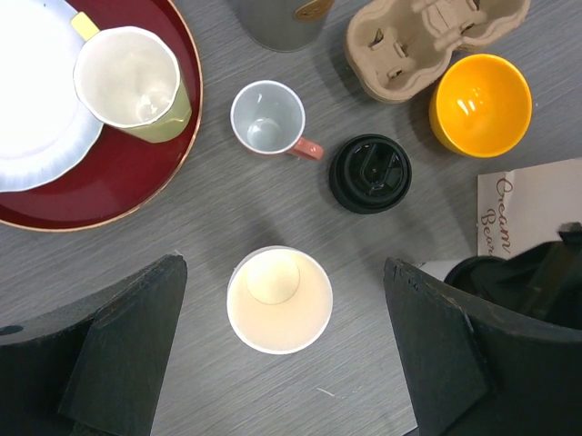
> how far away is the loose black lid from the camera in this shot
It's roughly 39.2 cm from the lens.
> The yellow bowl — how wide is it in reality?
Probably around 11.6 cm.
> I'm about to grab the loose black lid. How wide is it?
I'd put it at 9.3 cm.
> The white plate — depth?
I'd say 36.7 cm.
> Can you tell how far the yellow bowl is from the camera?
41.4 cm from the camera.
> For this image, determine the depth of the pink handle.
It's roughly 35.5 cm from the lens.
